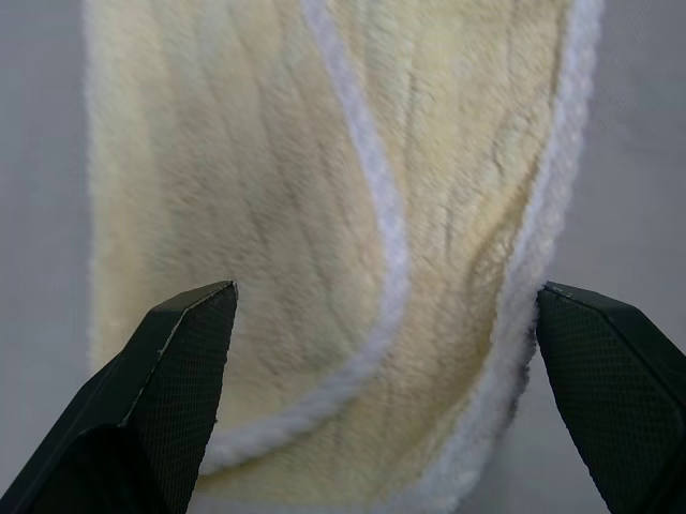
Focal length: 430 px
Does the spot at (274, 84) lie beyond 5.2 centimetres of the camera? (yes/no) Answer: Yes
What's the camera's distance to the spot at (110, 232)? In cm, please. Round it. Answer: About 14 centimetres
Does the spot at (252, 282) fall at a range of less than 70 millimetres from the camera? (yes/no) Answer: No
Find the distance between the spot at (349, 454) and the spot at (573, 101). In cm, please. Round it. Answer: About 11 centimetres
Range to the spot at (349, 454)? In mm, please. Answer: About 108 millimetres
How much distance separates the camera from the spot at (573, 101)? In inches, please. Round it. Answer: About 4 inches
